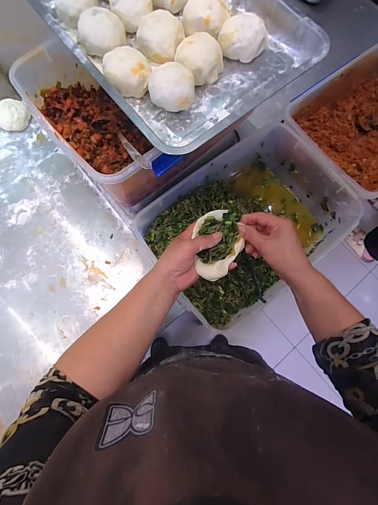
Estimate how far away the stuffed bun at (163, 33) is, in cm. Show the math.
Endpoints: (159, 9), (159, 64)
Real span ≈ 9.0 cm
Span in the image = 64 - 9 = 55 px
Focal length ≈ 250 px
Depth = focal length · real span / span in the image = 250 · 9.0 / 55 = 40.9 cm
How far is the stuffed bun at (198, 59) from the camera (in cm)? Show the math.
Endpoints: (183, 39), (217, 80)
Real span ≈ 8.4 cm
Span in the image = √((217 - 183)² + (80 - 39)²) = 53 px
Depth = focal length · real span / span in the image = 250 · 8.4 / 53 = 39.6 cm
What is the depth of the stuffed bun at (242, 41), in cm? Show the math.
Endpoints: (242, 12), (243, 63)
Real span ≈ 8.5 cm
Span in the image = √((243 - 242)² + (63 - 12)²) = 51 px
Depth = focal length · real span / span in the image = 250 · 8.5 / 51 = 41.7 cm
